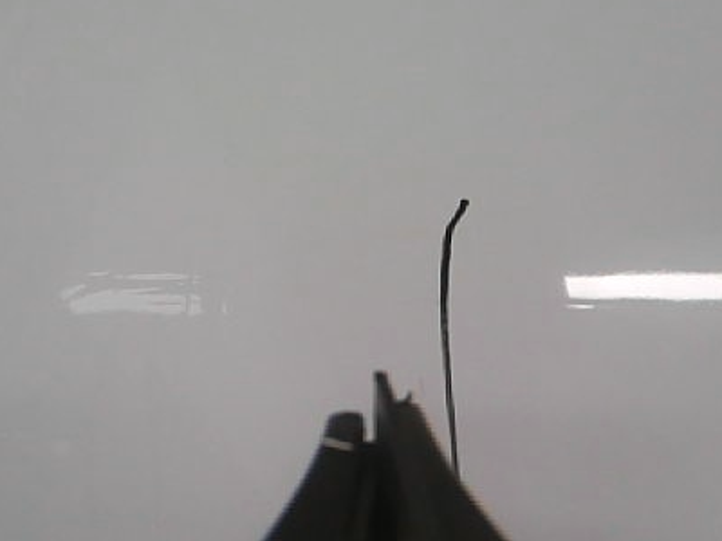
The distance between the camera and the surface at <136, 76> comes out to 47 centimetres.
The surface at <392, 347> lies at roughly 42 centimetres from the camera.
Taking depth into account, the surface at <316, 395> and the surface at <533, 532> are 12 centimetres apart.
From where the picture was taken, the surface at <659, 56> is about 39 centimetres away.
